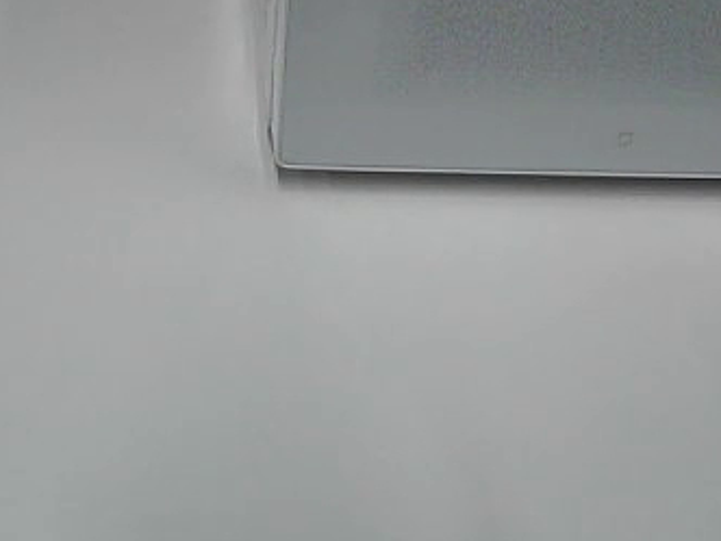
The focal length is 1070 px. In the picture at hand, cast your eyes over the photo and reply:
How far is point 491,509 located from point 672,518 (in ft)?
0.232

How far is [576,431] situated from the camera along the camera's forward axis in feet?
1.445

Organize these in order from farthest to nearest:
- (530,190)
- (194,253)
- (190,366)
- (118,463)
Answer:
(530,190)
(194,253)
(190,366)
(118,463)

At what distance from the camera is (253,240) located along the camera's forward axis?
0.504 meters

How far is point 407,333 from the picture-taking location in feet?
1.543

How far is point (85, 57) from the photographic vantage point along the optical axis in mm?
591

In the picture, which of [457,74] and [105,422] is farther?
[457,74]

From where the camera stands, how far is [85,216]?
50.7 centimetres

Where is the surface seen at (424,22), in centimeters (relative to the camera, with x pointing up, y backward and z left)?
(10.4, -45.7, -2.7)

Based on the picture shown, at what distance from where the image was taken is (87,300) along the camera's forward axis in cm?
47.1

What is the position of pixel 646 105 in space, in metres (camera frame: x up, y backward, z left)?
(0.076, -0.500, -0.132)

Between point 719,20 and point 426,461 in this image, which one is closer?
point 426,461

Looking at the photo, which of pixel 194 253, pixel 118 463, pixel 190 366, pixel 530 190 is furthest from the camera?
pixel 530 190

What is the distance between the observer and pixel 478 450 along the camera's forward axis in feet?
1.410

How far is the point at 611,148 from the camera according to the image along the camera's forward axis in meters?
0.519

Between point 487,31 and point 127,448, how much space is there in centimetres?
22.9

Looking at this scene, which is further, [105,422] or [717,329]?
[717,329]

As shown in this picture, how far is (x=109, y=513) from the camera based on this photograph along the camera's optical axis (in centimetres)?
39.9

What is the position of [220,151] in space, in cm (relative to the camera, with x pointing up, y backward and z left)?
(6.0, -54.7, 7.1)

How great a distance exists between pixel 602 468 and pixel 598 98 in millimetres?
172

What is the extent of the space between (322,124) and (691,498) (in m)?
0.227

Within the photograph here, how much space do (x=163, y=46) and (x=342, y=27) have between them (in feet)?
0.611

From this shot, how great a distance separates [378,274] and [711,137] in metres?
0.175
